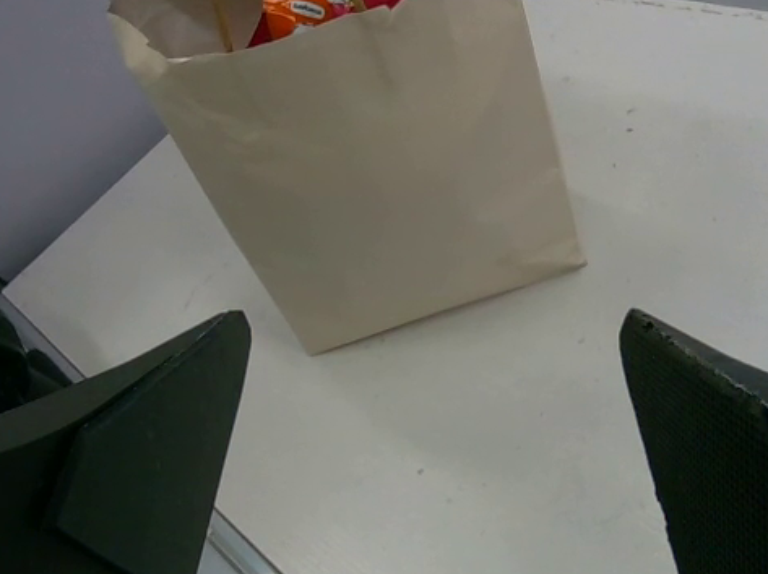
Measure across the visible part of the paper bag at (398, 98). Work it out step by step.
Real size ~ 22.3 cm
Edge pixels: (189, 166), (532, 55)
Apparent size = sqrt((532 - 189)**2 + (166 - 55)**2) = 361 px
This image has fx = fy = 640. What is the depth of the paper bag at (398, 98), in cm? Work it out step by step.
Distance from the camera = focal length * real size / apparent size = 640 * 22.3 / 361 = 39.5 cm
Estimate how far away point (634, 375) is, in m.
0.138
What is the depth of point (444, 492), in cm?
46.4
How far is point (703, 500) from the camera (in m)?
0.102
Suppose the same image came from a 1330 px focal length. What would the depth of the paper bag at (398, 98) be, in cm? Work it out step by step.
Distance from the camera = focal length * real size / apparent size = 1330 * 22.3 / 361 = 82.2 cm
